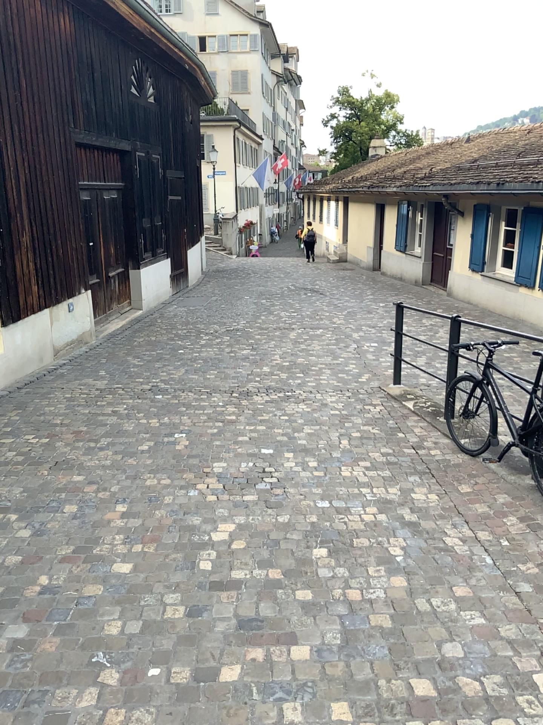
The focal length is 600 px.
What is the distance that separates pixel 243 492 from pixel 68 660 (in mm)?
1751

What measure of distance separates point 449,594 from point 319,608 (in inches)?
24.8

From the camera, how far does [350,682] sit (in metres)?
2.28

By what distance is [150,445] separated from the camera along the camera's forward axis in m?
4.91

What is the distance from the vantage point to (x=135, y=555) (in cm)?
323

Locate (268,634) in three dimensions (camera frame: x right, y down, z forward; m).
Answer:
(-0.01, 1.19, 2.57)

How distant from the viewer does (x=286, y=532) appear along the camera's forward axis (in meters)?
3.48

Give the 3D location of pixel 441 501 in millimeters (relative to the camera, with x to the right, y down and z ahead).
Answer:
(1100, 944, 3881)

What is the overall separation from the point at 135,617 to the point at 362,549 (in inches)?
49.4

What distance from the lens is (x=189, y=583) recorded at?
2.96 m

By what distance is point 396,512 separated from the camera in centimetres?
373

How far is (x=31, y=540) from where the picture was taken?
3.38 meters

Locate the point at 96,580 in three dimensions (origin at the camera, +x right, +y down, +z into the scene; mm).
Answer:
(-862, 1118, 2984)

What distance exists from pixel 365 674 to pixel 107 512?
77.7 inches

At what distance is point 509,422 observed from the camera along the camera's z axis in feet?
15.2

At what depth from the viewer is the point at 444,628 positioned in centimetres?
259
